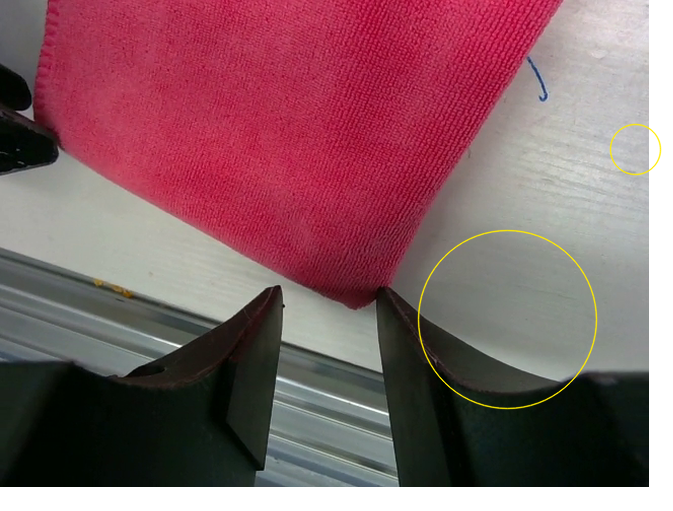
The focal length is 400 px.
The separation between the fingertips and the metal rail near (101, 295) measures 5.5 inches.
